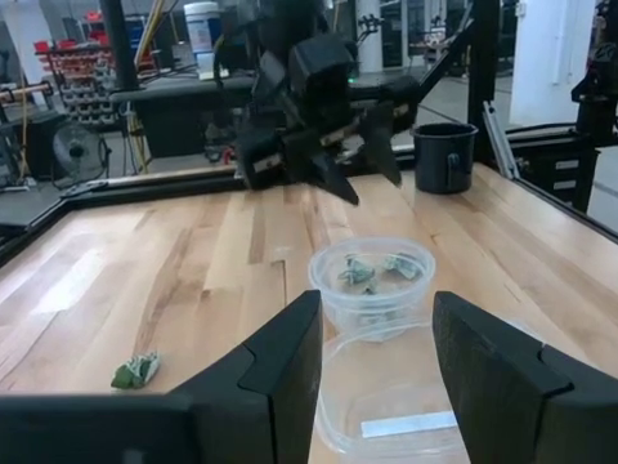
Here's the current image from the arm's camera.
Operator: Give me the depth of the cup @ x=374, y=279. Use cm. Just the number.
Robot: 40.7
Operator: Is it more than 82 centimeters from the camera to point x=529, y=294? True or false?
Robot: False
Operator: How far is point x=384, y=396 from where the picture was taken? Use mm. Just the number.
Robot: 294
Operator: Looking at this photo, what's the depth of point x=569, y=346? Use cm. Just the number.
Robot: 31.1
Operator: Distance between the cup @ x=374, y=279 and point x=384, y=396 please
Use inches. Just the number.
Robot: 5.3
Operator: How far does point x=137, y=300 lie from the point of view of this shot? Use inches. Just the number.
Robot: 17.6
